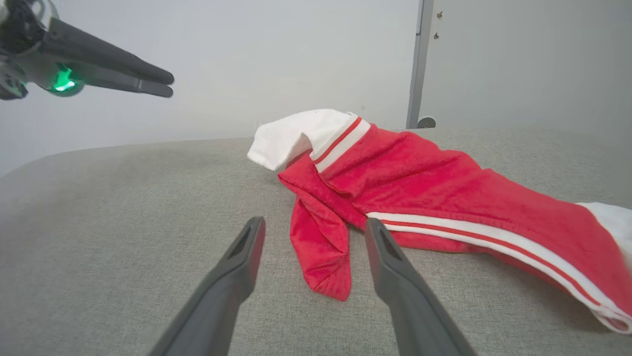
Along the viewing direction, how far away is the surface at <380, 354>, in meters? Maybe 0.162 meters.
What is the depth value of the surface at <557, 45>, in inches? Close to 21.6 inches.
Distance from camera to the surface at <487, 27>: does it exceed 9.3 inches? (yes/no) yes
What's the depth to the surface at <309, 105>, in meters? 0.626 meters.
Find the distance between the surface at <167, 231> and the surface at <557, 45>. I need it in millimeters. Somewhere around 820 millimeters.
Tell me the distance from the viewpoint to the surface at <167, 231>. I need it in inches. It's about 10.3 inches away.
